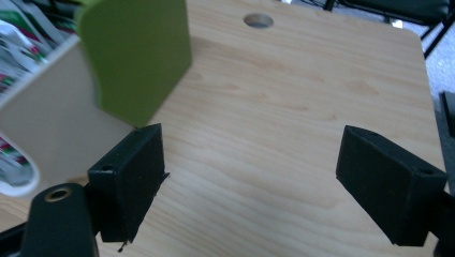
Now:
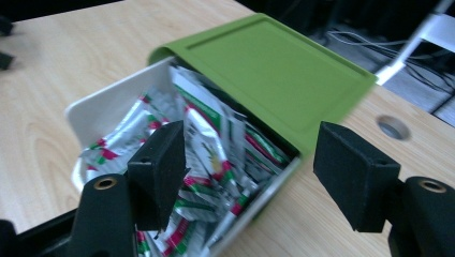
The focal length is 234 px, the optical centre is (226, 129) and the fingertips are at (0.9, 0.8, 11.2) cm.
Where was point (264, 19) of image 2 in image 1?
out of view
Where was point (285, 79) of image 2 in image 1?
out of view
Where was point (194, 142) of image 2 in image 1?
[14, 55]
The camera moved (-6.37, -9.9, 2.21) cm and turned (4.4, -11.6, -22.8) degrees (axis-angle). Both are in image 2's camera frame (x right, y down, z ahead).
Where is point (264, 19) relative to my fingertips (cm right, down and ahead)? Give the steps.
Match in image 1: out of view, so can't triangulate
Estimated depth ≈ 24.3 cm
Right of the camera = (x − centre x) × depth ÷ focal length = (264 − 226) × 24.3 ÷ 234 = 3.9 cm
Down from the camera = (y − centre y) × depth ÷ focal length = (19 − 129) × 24.3 ÷ 234 = -11.4 cm
Offset = (right, down, depth) − fingertips = (3.9, -11.4, 24.3) − (0.9, 0.8, 11.2) = (3.0, -12.2, 13.1) cm
Is that point where the fingertips would close? no
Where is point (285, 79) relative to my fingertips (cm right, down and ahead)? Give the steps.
Match in image 1: out of view, so can't triangulate
Estimated depth ≈ 18.3 cm
Right of the camera = (x − centre x) × depth ÷ focal length = (285 − 226) × 18.3 ÷ 234 = 4.6 cm
Down from the camera = (y − centre y) × depth ÷ focal length = (79 − 129) × 18.3 ÷ 234 = -3.9 cm
Offset = (right, down, depth) − fingertips = (4.6, -3.9, 18.3) − (0.9, 0.8, 11.2) = (3.7, -4.7, 7.1) cm
Is that point where the fingertips would close? no
